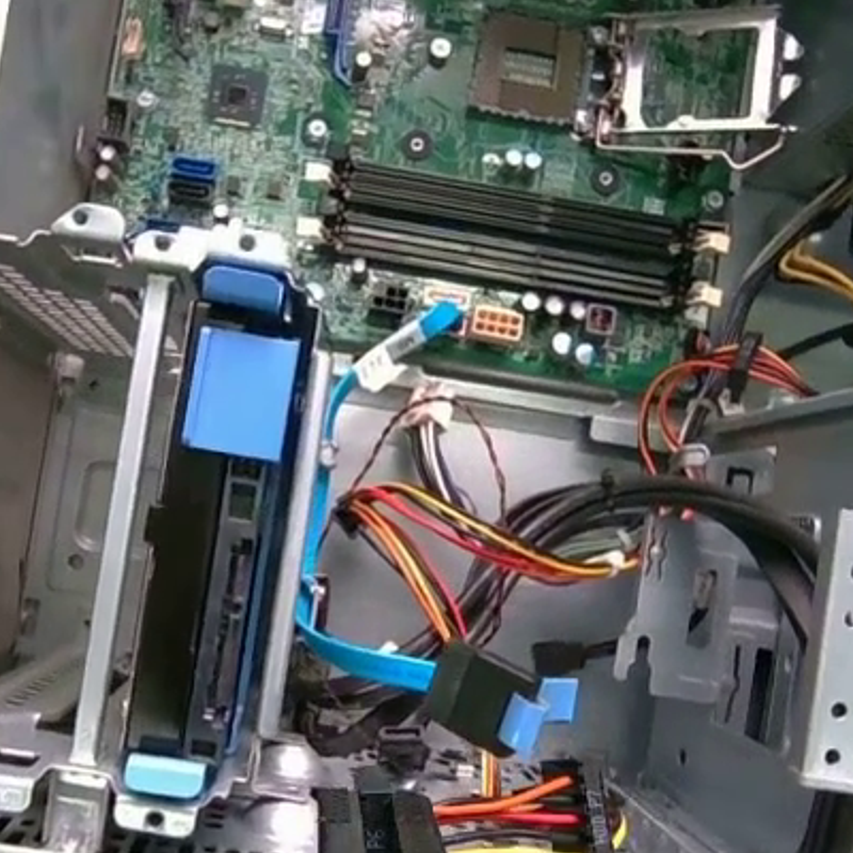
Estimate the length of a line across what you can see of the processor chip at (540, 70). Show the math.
Actual span ≈ 4.1 cm
Edges: (475, 59), (580, 77)
Apparent span = sqrt((580 - 475)^2 + (77 - 59)^2) = 107 px
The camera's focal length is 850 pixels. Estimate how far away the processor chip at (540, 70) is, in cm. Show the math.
Depth = focal length * actual span / apparent span = 850 * 4.1 / 107 = 32.6 cm
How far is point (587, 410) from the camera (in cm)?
33.3
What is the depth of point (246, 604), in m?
0.185
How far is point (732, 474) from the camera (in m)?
0.295
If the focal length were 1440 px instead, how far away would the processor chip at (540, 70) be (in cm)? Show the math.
Depth = focal length * actual span / apparent span = 1440 * 4.1 / 107 = 55.2 cm
